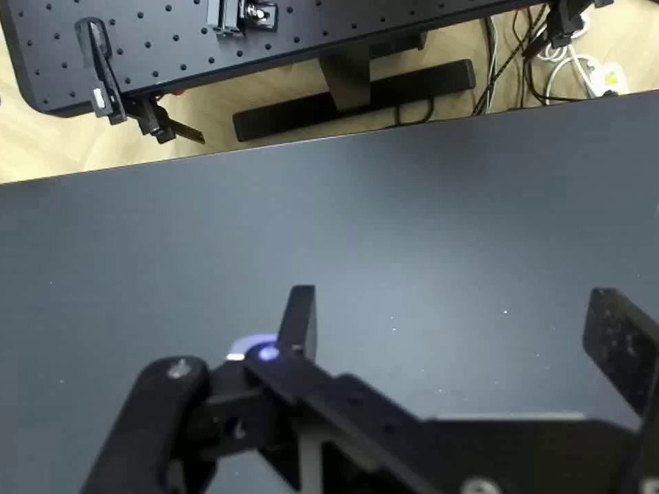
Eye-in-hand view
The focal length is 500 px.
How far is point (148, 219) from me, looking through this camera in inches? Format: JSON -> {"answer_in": 22}
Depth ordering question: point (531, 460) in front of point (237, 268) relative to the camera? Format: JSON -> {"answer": true}
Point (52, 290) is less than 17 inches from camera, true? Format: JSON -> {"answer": false}
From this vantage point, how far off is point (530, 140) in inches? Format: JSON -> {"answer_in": 20}
